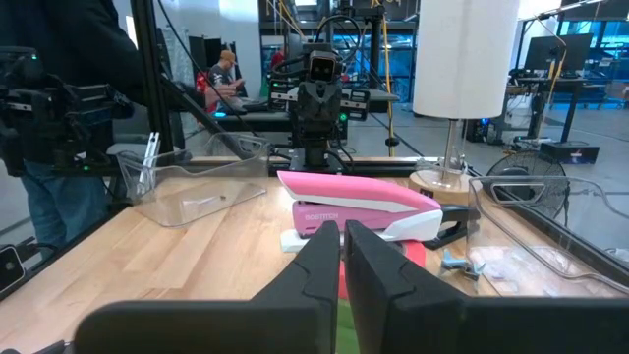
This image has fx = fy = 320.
> Estimate how far from the lens pixel [245, 224] is. Roughly is fine.
0.5 m
> How far is pixel [79, 167] from where the picture was taken? Roughly is fine.
0.8 m
> Give me the depth of pixel [600, 72]. Roughly is fine.
4.9 m
